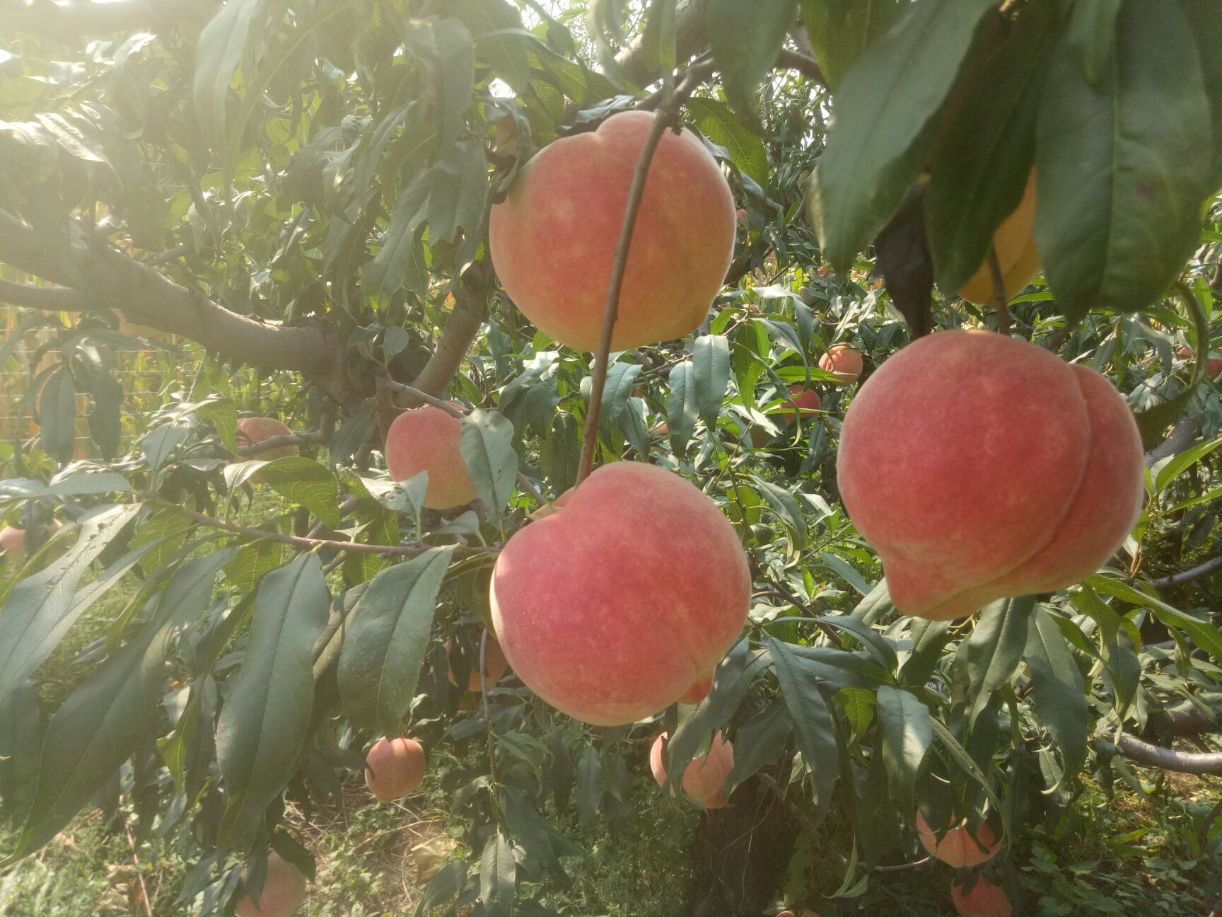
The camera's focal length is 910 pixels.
Is the tree branch at [312, 540] less than 53 centimeters from the camera? yes
How far from the camera would you say the green leaf at [270, 696] is in cm? Round it. 29 centimeters
Compute the norm of the vector from the ripe peach at [986, 471] to point [990, 371]. Use cm. Round it. 3 centimeters
Please determine how far apart the green leaf at [270, 696] and the tree branch at [312, 540] are. Use cm. Round it. 9 centimeters
Depth check: which is nearer the camera, point [580, 560] or the ripe peach at [986, 471]? the ripe peach at [986, 471]
Is point [990, 371] set back farther from the camera than point [1031, 36]? yes
Is point [1043, 522] less than 30 centimeters from the camera? yes
